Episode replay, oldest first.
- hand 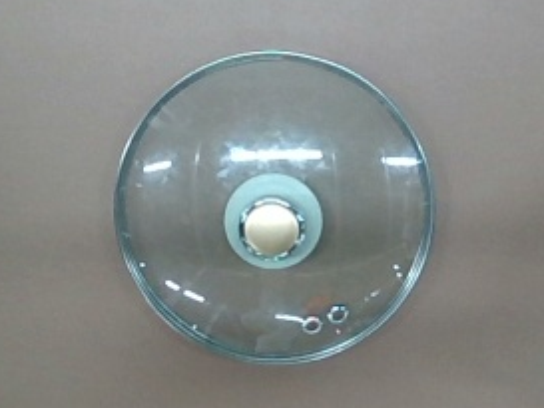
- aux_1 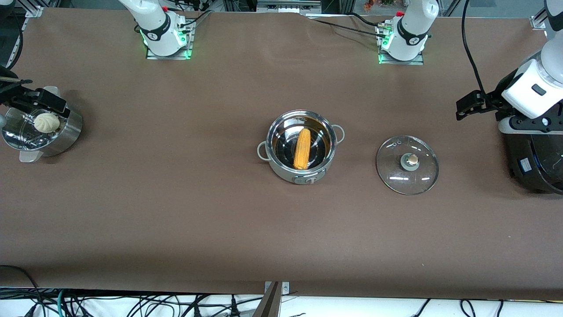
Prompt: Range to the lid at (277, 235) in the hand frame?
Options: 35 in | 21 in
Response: 21 in

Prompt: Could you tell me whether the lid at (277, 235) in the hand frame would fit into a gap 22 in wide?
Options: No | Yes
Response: Yes

